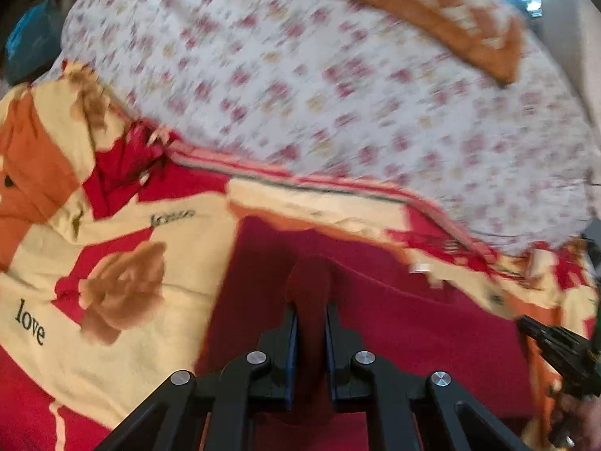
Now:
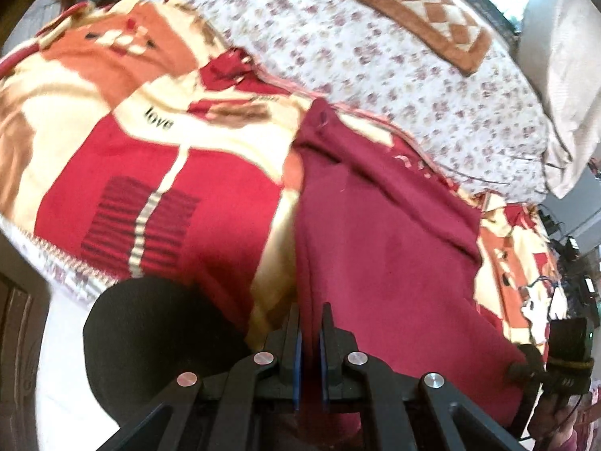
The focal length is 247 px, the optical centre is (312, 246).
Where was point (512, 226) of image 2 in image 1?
[563, 290]
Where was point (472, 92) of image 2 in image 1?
[512, 111]
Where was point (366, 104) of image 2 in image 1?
[360, 166]
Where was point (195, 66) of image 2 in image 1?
[76, 184]
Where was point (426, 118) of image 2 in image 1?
[456, 168]
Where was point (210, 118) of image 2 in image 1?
[82, 312]
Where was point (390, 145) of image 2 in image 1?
[405, 231]
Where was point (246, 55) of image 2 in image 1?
[154, 130]
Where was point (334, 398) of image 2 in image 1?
on the gripper
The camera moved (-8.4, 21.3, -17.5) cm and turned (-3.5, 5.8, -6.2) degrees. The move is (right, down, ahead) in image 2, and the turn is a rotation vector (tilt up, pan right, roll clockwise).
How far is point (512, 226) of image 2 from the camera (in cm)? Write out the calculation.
In image 1: (563, 290)
Lens distortion: too large to triangulate
Depth ≈ 59.8 cm
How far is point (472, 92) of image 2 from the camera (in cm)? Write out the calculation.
In image 1: (512, 111)
Lens distortion: too large to triangulate
Depth ≈ 51.4 cm
